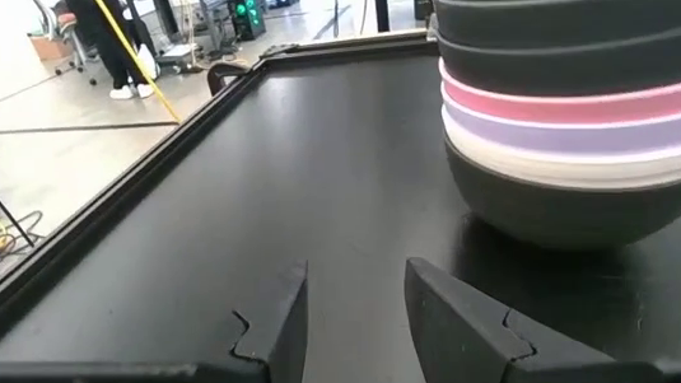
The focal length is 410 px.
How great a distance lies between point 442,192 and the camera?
14.00 inches

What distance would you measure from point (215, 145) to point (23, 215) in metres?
2.394

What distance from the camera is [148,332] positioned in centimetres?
27.5

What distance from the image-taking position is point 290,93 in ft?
2.032

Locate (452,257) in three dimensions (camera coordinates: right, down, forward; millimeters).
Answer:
(78, 46, 290)

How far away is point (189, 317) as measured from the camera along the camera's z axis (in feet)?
0.925

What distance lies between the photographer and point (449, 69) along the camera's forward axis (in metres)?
0.228

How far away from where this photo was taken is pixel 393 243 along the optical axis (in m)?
0.312

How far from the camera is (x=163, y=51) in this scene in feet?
13.907

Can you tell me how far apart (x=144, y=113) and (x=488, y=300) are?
146.23 inches

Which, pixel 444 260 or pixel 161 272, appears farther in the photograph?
pixel 161 272

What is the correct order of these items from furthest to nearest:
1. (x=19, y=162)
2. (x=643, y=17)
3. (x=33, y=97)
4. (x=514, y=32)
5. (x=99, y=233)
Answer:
(x=33, y=97) > (x=19, y=162) > (x=99, y=233) > (x=514, y=32) > (x=643, y=17)

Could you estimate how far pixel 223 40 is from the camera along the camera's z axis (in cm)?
448.5

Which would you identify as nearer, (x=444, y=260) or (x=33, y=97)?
(x=444, y=260)

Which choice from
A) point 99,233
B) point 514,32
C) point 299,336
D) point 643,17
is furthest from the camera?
point 99,233

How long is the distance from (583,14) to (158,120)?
11.170ft

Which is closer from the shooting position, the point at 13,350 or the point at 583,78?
the point at 583,78

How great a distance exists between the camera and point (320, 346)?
0.246 m

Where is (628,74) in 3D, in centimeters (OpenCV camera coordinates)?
(11.7, -4.7, 17.4)

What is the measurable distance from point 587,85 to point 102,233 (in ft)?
1.312

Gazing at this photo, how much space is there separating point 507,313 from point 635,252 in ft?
0.831

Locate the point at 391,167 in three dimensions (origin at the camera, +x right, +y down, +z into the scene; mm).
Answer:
(48, -23, 402)
